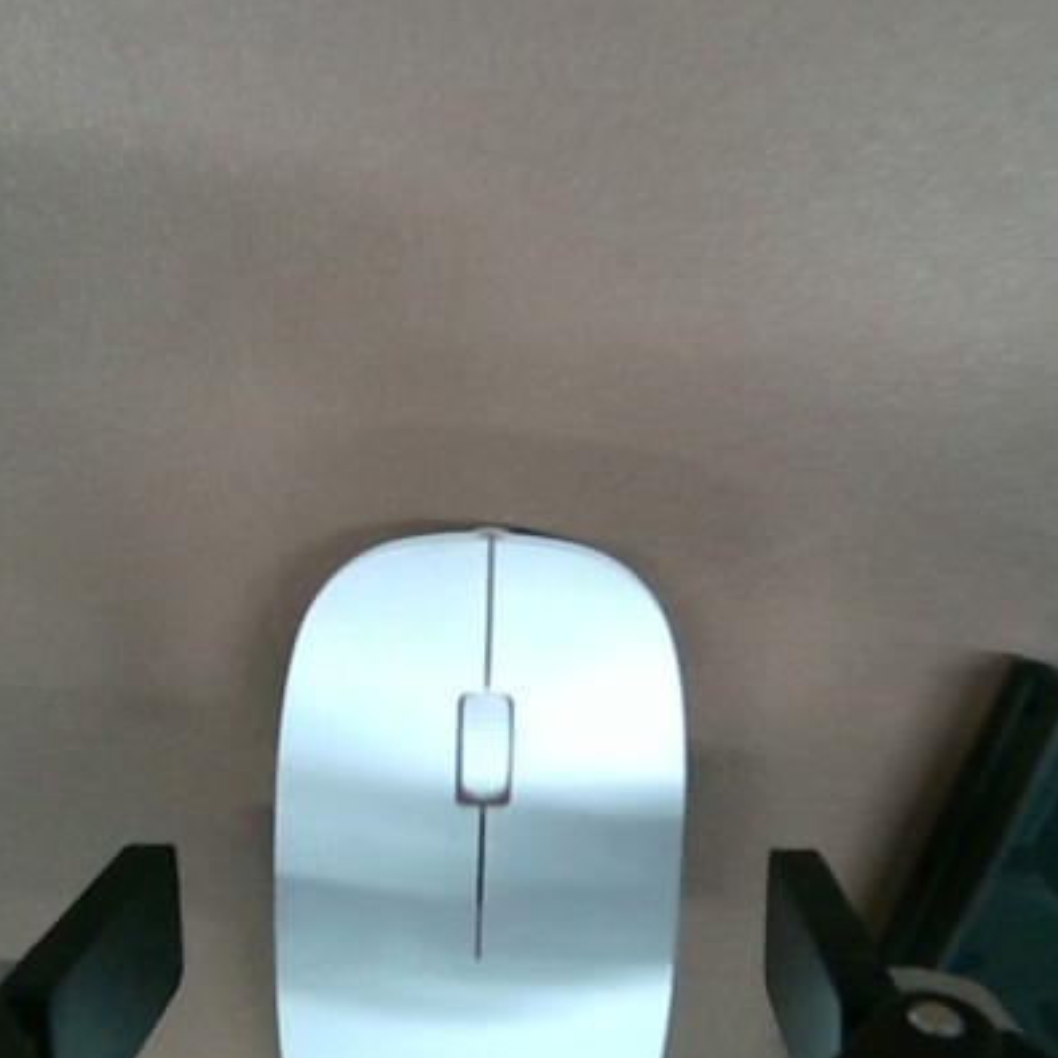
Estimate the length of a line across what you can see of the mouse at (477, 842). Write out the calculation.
True span ~ 5.3 cm
Endpoints: (274, 842), (681, 842)
Span in pixels = 681 - 274 = 407 px
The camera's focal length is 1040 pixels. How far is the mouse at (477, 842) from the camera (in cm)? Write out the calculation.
Distance from the camera = focal length * true span / span in pixels = 1040 * 5.3 / 407 = 13.5 cm
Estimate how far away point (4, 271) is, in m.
0.139
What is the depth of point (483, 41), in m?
0.134
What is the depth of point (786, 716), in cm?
15.9
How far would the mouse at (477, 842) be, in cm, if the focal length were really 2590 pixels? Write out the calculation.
Distance from the camera = focal length * true span / span in pixels = 2590 * 5.3 / 407 = 33.7 cm
